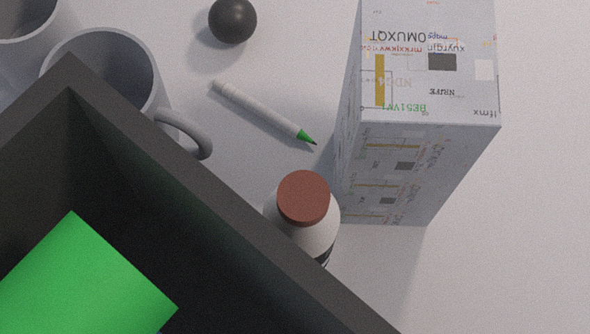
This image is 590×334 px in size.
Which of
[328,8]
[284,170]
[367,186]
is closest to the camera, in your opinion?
[367,186]

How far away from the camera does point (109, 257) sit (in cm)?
32.0

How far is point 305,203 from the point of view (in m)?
0.414

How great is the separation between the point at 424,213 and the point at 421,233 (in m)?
0.038

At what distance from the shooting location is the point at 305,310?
374mm

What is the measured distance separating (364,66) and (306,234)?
4.24 inches

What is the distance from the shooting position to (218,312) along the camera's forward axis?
538 millimetres

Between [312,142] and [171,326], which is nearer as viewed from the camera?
[171,326]

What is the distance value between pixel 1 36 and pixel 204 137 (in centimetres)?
20.8

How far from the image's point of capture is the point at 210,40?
61.2 centimetres

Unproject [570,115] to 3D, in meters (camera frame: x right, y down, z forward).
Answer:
(0.219, -0.041, 0.597)

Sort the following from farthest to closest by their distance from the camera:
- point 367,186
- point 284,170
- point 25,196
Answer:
point 284,170 > point 367,186 > point 25,196

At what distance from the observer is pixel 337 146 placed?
0.535 meters

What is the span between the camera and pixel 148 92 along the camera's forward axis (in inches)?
22.68

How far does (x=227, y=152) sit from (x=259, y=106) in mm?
43

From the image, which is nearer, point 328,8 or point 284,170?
point 284,170

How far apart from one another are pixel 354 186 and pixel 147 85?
7.32 inches

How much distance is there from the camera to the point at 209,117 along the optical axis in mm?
590

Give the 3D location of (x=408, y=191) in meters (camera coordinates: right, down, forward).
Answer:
(0.073, 0.016, 0.482)

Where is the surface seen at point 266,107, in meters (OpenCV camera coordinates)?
(-0.022, -0.046, 0.584)

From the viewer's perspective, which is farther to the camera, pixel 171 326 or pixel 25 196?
pixel 171 326

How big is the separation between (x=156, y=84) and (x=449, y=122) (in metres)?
0.199

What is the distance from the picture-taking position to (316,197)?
415mm
